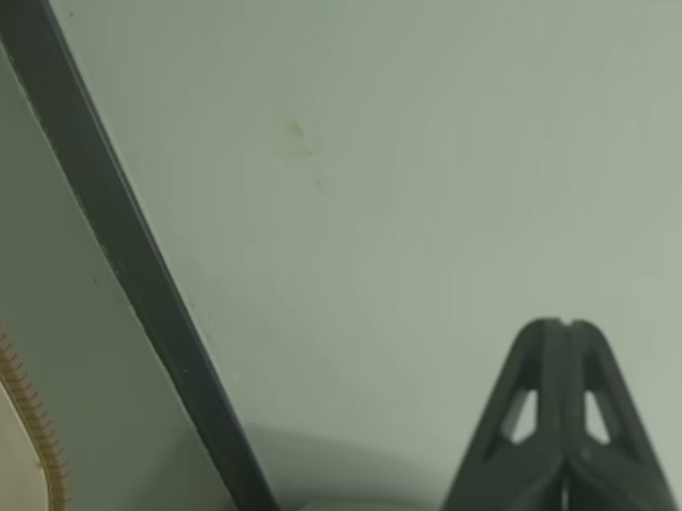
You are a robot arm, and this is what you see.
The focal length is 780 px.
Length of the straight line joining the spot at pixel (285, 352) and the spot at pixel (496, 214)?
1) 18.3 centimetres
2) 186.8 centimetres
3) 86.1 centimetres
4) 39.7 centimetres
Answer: 1) 18.3 centimetres
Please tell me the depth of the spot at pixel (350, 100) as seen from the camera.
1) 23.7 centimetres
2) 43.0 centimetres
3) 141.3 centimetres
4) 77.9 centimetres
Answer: 2) 43.0 centimetres
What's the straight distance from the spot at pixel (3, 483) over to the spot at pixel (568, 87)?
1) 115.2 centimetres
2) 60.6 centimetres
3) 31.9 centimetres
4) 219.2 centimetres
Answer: 3) 31.9 centimetres
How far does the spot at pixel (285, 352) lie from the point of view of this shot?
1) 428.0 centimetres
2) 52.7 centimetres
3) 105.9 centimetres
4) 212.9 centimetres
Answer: 2) 52.7 centimetres
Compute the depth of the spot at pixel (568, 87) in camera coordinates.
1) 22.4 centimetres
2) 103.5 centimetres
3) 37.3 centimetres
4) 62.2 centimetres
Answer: 3) 37.3 centimetres
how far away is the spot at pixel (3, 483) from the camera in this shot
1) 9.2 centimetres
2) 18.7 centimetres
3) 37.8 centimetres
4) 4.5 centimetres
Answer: 3) 37.8 centimetres
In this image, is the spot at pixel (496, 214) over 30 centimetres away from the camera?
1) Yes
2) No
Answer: 1) Yes
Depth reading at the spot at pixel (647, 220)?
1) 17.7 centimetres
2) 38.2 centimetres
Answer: 2) 38.2 centimetres
